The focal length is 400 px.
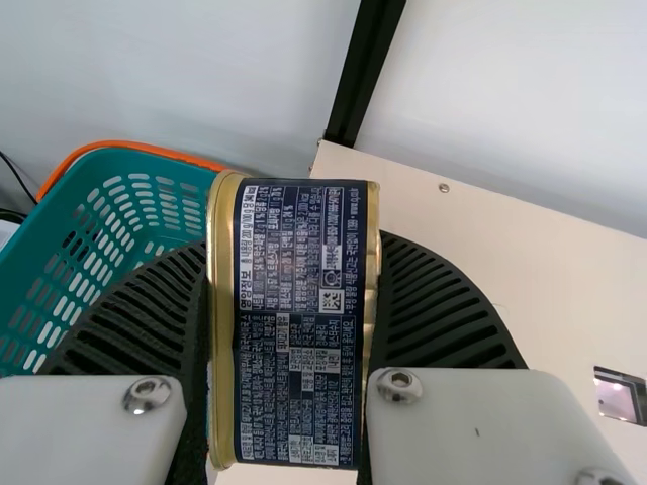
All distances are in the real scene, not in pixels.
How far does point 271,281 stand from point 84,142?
0.755 metres

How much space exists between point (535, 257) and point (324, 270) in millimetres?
460

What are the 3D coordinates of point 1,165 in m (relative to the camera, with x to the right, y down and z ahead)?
(-0.694, -0.153, 0.841)

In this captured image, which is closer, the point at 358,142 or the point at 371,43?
the point at 371,43

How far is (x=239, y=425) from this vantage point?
0.366ft

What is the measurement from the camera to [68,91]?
0.599 meters

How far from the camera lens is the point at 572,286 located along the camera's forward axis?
0.474m

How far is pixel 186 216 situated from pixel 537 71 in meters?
0.500

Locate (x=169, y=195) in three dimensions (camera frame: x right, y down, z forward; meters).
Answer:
(-0.224, -0.059, 0.572)

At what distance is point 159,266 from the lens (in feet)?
0.366

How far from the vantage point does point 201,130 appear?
612 mm

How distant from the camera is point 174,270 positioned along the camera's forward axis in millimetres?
109

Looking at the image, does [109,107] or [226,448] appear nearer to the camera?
[226,448]

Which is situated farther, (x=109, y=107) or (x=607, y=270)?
(x=109, y=107)

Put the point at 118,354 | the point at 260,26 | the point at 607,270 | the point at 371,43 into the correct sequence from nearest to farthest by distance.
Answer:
the point at 118,354 < the point at 371,43 < the point at 260,26 < the point at 607,270

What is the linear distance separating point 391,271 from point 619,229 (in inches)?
25.35

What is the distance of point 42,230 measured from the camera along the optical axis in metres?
0.434

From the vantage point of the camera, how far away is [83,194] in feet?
1.600

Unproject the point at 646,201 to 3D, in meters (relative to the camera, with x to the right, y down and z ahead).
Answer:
(0.444, -0.048, 0.537)

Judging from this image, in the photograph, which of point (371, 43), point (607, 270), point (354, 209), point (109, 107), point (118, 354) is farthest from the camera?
point (109, 107)

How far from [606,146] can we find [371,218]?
1.665 ft

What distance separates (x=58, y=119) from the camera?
0.664 metres

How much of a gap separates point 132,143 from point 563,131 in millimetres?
542
